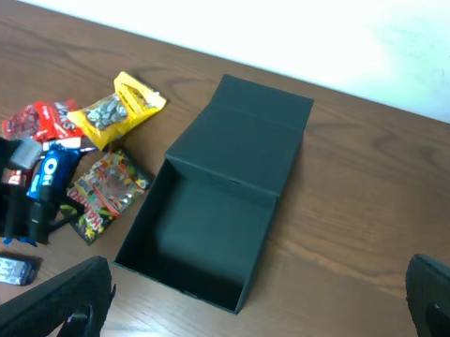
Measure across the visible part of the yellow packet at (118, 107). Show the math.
Physical size: about 15.1 cm
Edge pixels: (85, 133), (147, 86)
Size in the image = sqrt((147 - 85)^2 + (133 - 86)^2) = 78 px
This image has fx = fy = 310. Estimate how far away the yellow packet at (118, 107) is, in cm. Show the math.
Distance = focal length * physical size / size in the image = 310 * 15.1 / 78 = 60.0 cm
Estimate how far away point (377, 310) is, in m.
0.484
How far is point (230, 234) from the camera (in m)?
0.533
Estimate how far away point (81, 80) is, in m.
0.665
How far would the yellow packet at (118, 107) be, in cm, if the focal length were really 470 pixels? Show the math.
Distance = focal length * physical size / size in the image = 470 * 15.1 / 78 = 91.0 cm
